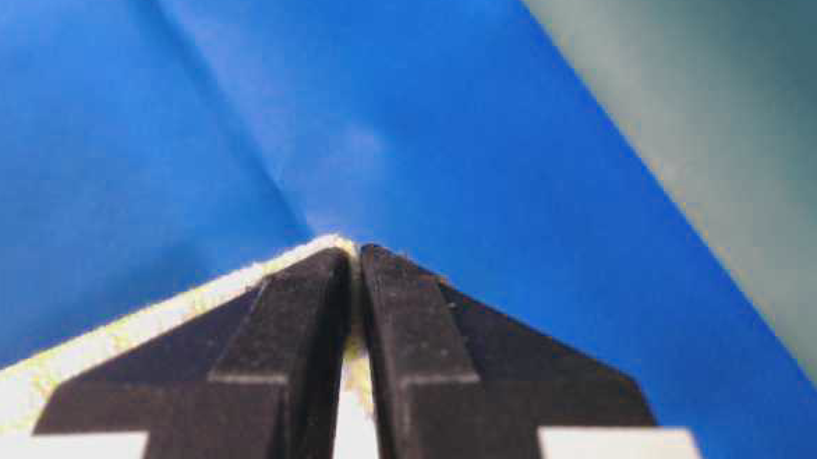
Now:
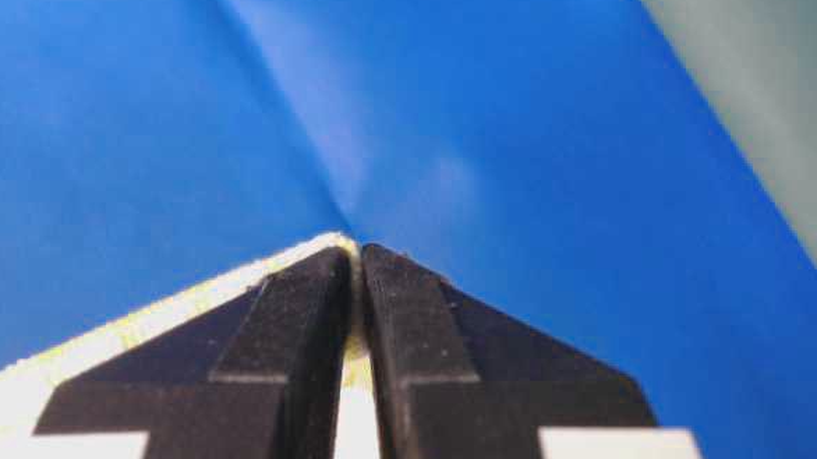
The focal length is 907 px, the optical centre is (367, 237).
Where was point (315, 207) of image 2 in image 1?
[253, 186]
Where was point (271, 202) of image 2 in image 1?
[213, 184]
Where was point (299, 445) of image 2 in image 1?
on the gripper
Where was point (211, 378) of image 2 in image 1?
on the gripper
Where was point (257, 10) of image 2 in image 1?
[199, 24]
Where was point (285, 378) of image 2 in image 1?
on the gripper
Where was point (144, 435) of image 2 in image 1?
on the gripper
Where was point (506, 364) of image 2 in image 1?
on the gripper
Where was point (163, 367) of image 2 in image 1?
on the gripper
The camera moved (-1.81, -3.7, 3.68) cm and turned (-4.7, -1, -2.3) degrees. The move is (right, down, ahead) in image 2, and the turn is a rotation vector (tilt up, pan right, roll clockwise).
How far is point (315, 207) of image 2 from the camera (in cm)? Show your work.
Match in image 1: (253, 186)
Lens distortion: small
Without the rotation = (253, 186) rotated by (4.7, 1, 2.3) degrees = (272, 107)
Disparity in y = 107 - 207 = -100 px
Pixels from centre = 107 - 237 = -130 px
Depth = (focal length * move down - pixels from centre * move ahead) / disparity = (907 * (-3.7) - (-130) * 3.68) / (-100) = (-3355.9 - (-478.4)) / (-100) = -2877.5 / (-100) = 28.8 cm
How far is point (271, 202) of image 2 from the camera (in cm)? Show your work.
Match in image 1: (213, 184)
Lens distortion: small
Without the rotation = (213, 184) rotated by (4.7, 1, 2.3) degrees = (232, 103)
Disparity in y = 103 - 202 = -99 px
Pixels from centre = 103 - 237 = -134 px
Depth = (focal length * move down - pixels from centre * move ahead) / disparity = (907 * (-3.7) - (-134) * 3.68) / (-99) = (-3355.9 - (-493.12)) / (-99) = -2862.78 / (-99) = 28.9 cm
